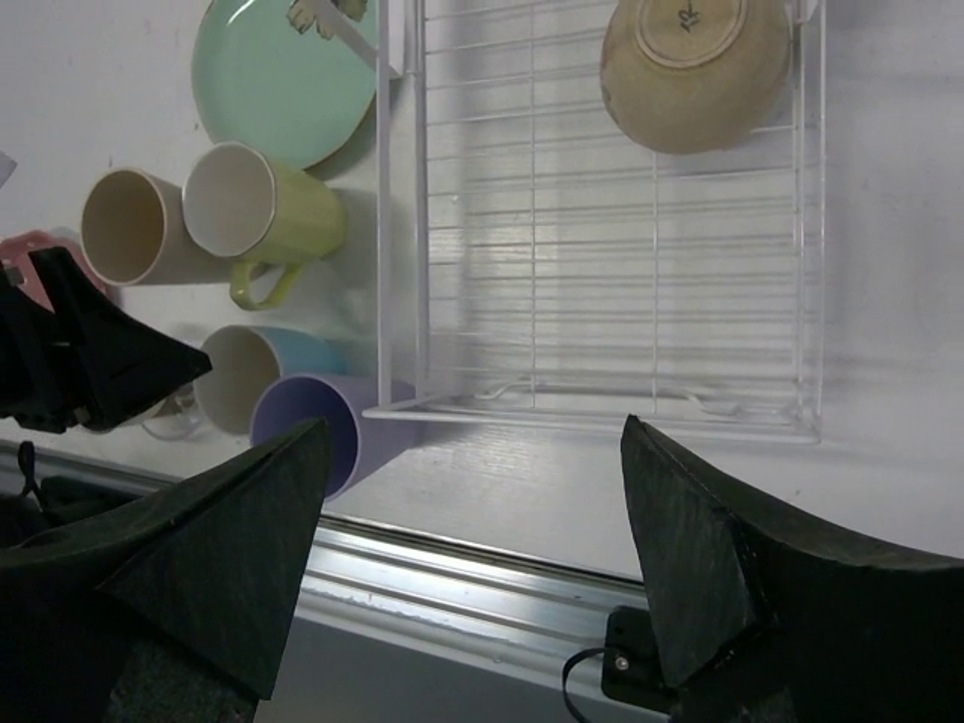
Query: Would denying that the tan cup at [690, 68] is to the left of the smooth blue cup at [252, 357] be a mistake?
Result: No.
Query: With pixel x growing to the right, is the x of the smooth blue cup at [252, 357] minus the x of the tan cup at [690, 68] negative or positive?
Result: Negative.
Query: If the two were slid sideways, each keeping its distance from the camera, until they overlapped in the picture, which of the smooth blue cup at [252, 357] or the tan cup at [690, 68] would be partly hidden?
Result: The smooth blue cup.
Query: If two balls were rolled at equal speed straight from the camera, one to the smooth blue cup at [252, 357] and one to the tan cup at [690, 68], which object would be hit later, the tan cup at [690, 68] or the smooth blue cup at [252, 357]?
Result: The smooth blue cup.
